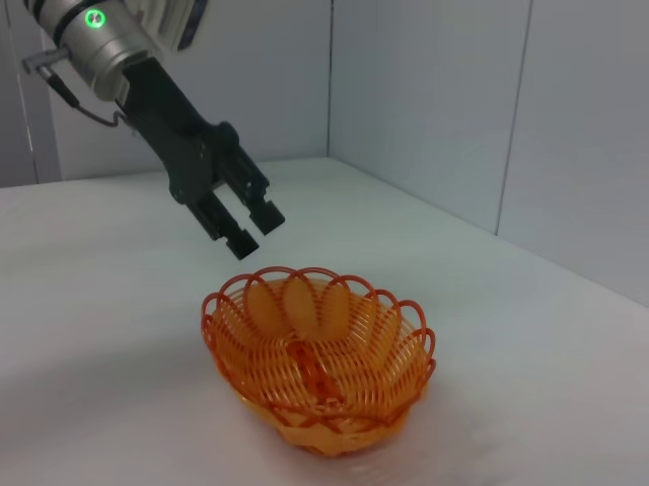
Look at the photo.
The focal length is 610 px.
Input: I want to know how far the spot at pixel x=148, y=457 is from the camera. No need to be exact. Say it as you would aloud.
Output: Thirty-four centimetres
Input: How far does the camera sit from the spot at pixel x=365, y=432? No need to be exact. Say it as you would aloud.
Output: Thirty centimetres
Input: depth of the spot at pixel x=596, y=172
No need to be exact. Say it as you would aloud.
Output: Fifty-four centimetres
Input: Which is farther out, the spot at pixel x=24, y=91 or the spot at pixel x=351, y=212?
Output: The spot at pixel x=24, y=91
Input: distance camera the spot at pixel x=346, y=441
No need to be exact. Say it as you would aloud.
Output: Thirty-one centimetres
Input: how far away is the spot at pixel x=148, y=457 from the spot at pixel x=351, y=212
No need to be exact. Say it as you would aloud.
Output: Forty-four centimetres
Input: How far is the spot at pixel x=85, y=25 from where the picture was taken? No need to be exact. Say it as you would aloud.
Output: Thirty-five centimetres
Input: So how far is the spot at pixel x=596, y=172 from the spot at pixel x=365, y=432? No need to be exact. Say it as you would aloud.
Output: Thirty-six centimetres
